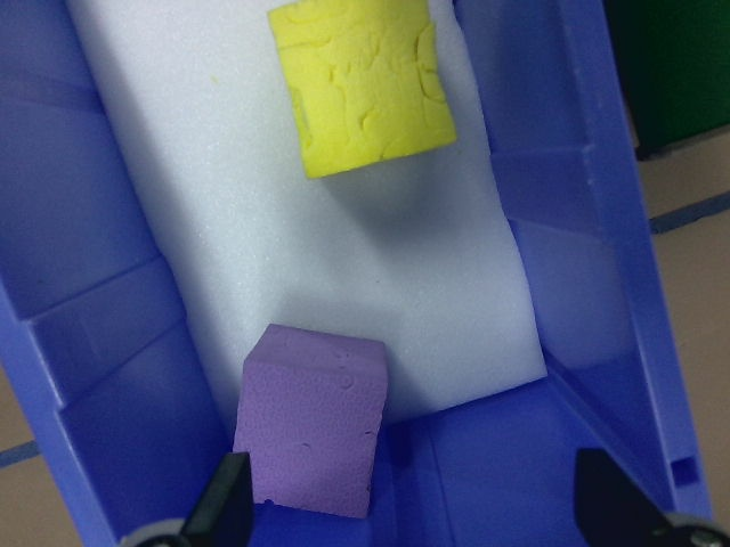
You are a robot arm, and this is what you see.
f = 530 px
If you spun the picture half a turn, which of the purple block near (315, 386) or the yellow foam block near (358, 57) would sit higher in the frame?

The purple block.

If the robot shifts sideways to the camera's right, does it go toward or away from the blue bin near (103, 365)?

Away from.

